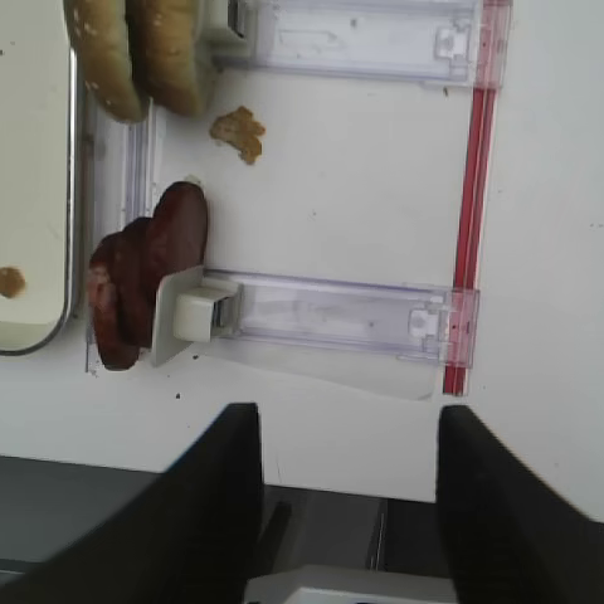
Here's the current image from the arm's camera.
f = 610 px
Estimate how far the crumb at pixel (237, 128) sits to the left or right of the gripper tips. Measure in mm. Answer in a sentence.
The off-center distance of the crumb at pixel (237, 128) from the gripper centerline is 53 millimetres to the left.
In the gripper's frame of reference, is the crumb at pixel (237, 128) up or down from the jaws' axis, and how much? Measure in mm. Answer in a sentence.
In the gripper's own frame, the vertical correction needed to align with the crumb at pixel (237, 128) is 34 millimetres up.
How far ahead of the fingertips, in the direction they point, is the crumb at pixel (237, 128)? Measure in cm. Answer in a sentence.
The crumb at pixel (237, 128) lies ahead of the gripper tips, along the gripper axis, by 20.3 centimetres.
